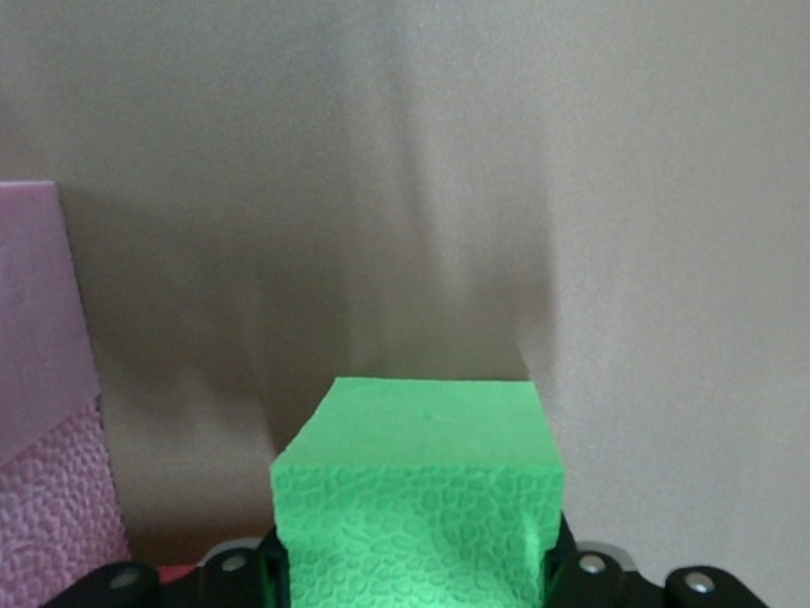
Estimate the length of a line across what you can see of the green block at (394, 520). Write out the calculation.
Physical size ≈ 5.9 cm
Endpoints: (276, 520), (558, 520)
Size in the image = 558 - 276 = 282 px
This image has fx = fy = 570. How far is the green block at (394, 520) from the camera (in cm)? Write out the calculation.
Depth = focal length * physical size / size in the image = 570 * 5.9 / 282 = 11.9 cm
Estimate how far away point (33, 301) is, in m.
0.14
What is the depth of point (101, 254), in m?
0.15
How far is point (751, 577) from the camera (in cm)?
20.4
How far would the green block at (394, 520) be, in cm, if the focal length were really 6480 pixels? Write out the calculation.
Depth = focal length * physical size / size in the image = 6480 * 5.9 / 282 = 135.6 cm
